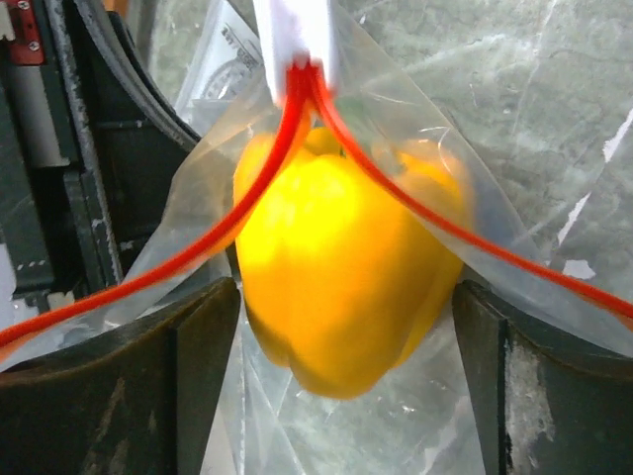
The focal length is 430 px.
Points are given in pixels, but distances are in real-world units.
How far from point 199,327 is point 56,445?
0.05 metres

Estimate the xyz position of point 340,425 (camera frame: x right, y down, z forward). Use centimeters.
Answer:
(1.2, 9.0, 20.5)

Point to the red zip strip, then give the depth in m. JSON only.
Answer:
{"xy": [299, 89], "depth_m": 0.101}

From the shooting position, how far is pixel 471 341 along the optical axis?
0.12 meters

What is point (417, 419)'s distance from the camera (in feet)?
0.57

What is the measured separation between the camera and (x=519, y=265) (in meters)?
0.13

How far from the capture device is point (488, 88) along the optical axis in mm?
139

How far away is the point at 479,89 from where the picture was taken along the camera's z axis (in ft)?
0.46

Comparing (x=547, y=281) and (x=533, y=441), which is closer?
(x=533, y=441)

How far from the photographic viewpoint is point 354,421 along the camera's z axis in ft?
0.65

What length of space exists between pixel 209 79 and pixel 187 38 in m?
0.04

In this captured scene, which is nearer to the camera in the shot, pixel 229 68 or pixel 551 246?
pixel 551 246

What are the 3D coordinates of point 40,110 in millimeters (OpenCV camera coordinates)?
(-79, -36, 131)

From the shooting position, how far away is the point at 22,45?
125 millimetres

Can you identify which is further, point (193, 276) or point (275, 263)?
point (193, 276)

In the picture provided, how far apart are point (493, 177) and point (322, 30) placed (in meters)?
0.08

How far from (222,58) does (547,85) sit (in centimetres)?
17.2

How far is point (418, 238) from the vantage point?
0.12 meters
